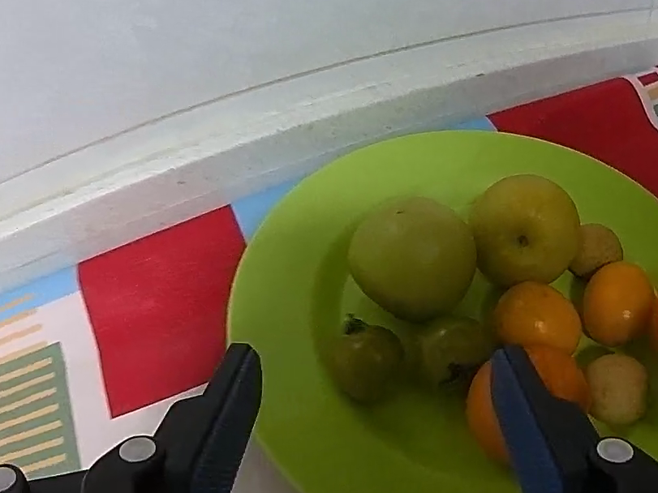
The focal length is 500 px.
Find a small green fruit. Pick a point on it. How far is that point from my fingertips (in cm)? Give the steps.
Where the fingertips would meet: at (374, 356), depth ≈ 13.1 cm
Small green fruit: at (451, 349), depth ≈ 16.9 cm
Ahead = object depth − fingertip depth = 16.9 − 13.1 = 3.8 cm
Right of the fingertips ≈ 2.7 cm
Down from the fingertips ≈ 0.8 cm
Distance = √(ahead² + right² + down²) = √(3.8² + 2.7² + 0.8²) = 4.7 cm
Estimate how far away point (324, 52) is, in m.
0.239
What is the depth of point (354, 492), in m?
0.144
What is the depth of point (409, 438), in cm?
16.6
